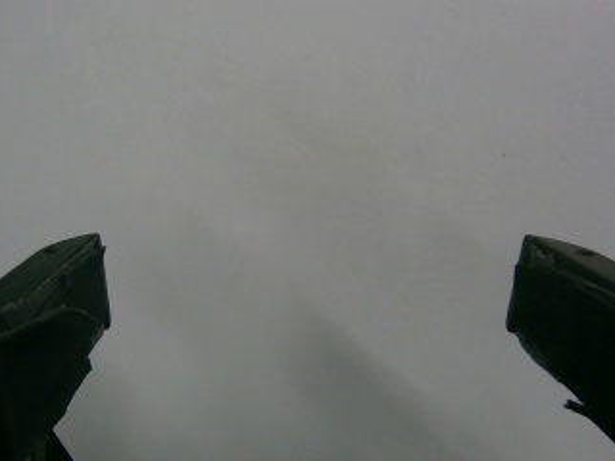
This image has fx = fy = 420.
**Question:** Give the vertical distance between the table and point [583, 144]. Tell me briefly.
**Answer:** It's 0.0 cm up.

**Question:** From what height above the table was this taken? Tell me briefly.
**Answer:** It's 15.8 cm up.

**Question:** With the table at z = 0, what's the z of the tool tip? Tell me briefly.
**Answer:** I'd estimate 5.4 cm.

